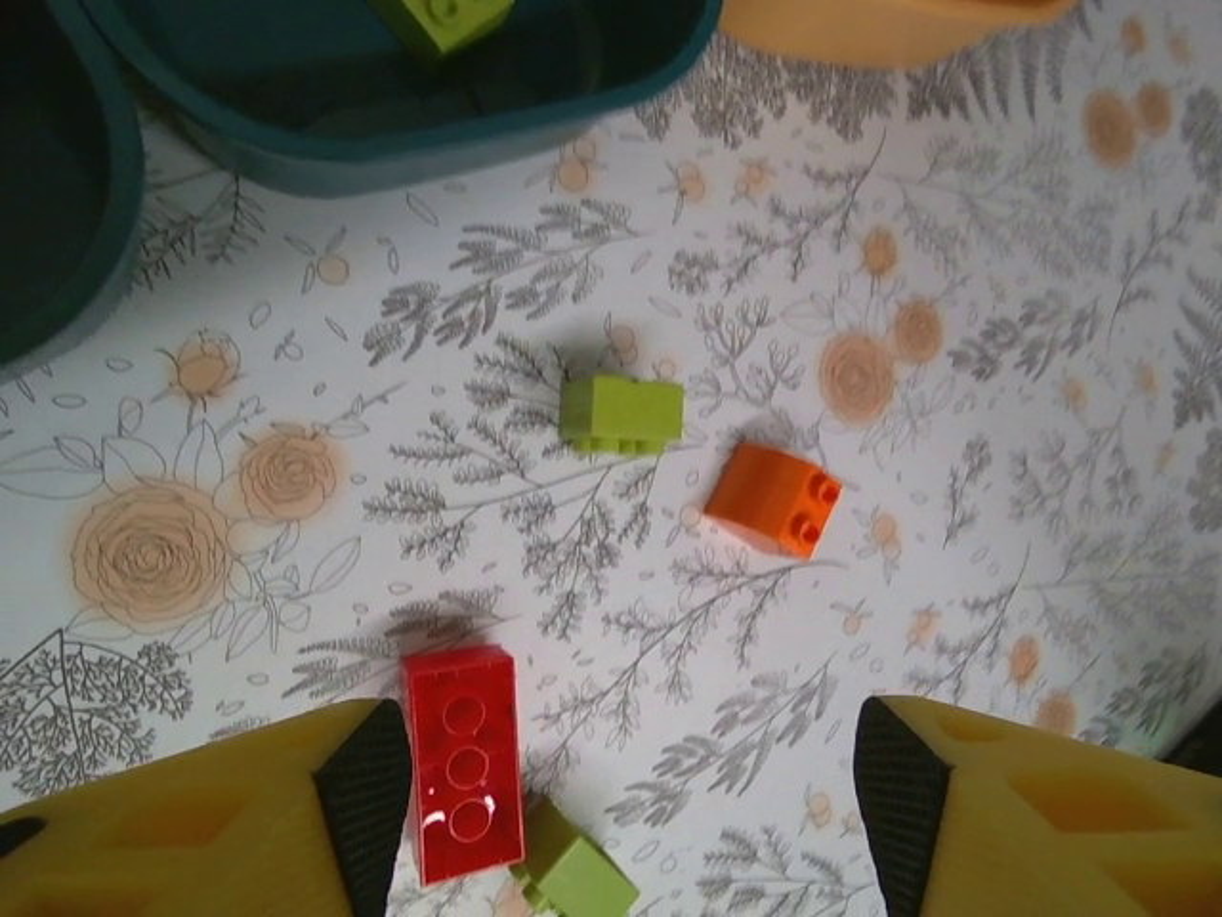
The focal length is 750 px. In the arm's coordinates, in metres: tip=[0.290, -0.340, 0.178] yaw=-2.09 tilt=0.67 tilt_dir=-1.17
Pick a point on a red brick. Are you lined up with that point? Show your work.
Red brick: at (459, 784)
Spot straight below the gripper: (416, 599)
Offset right in the image ≈ 0.009 m
Offset up in the image ≈ -0.054 m
Image right, in the arm's axes = (cos(yaw), sin(yaw)) = (cos(-2.09), sin(-2.09)) = (-0.496, -0.868)
Image up, in the arm's axes = (-sin(yaw), cos(yaw)) = (0.868, -0.496)
Move = offset right * image right + offset up * image up = 0.009 * (-0.496, -0.868) + (-0.054) * (0.868, -0.496) = (-0.051, 0.019) m
Target = tip + move = (0.290, -0.340) + (-0.051, 0.019) = (0.239, -0.321) m
Distance to move = sqrt((-0.051)^2 + 0.019^2) = 0.054 m
Lined up (within 0.02 m)? 0.054 >= 0.02, so no
